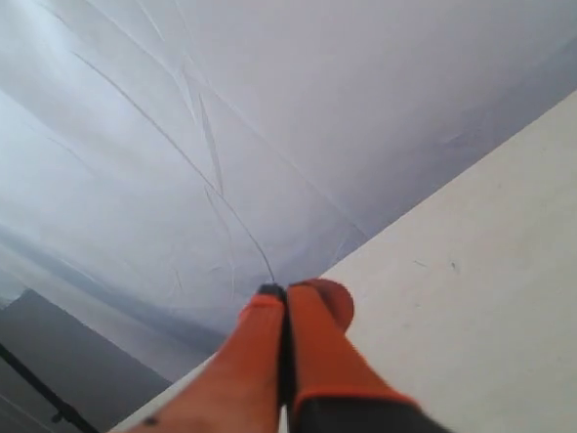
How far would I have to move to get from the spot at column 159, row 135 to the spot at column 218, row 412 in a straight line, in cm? 74.5
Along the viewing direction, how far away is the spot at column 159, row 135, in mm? 768
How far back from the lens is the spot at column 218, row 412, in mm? 67
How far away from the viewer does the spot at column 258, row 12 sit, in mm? 672
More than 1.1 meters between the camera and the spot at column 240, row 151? no
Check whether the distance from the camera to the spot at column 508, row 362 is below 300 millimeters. no
